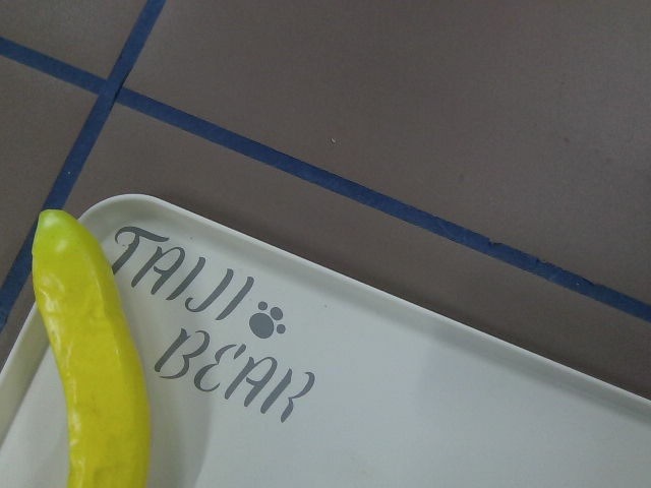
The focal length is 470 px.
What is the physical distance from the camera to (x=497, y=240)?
276 millimetres

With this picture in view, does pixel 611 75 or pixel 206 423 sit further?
pixel 611 75

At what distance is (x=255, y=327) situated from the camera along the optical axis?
0.839 feet

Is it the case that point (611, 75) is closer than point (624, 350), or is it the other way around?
point (624, 350)

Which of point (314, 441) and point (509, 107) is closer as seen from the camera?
point (314, 441)

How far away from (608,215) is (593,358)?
0.086 meters

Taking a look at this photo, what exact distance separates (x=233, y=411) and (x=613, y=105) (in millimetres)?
290

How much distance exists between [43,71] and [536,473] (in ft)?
1.161

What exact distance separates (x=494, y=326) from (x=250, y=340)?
0.450 feet

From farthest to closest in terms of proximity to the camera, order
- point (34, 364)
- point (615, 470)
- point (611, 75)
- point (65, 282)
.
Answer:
point (611, 75)
point (615, 470)
point (34, 364)
point (65, 282)

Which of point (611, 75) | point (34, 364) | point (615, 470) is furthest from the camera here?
point (611, 75)

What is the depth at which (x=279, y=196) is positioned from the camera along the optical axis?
267mm

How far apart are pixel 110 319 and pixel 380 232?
147mm

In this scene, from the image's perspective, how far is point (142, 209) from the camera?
254mm

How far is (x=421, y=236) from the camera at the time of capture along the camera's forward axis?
272 mm

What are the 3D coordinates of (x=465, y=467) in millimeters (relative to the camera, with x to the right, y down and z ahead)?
(75, 119, 256)

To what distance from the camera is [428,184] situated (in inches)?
10.87

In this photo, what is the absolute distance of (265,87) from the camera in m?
0.275

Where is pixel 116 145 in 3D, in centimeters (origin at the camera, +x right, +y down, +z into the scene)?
(-11.7, -5.6, 26.3)

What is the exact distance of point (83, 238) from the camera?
0.223m

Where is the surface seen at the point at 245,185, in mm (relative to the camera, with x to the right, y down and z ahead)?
(-45, -35, 267)

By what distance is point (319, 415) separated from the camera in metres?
0.253

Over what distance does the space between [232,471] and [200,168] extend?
163 mm
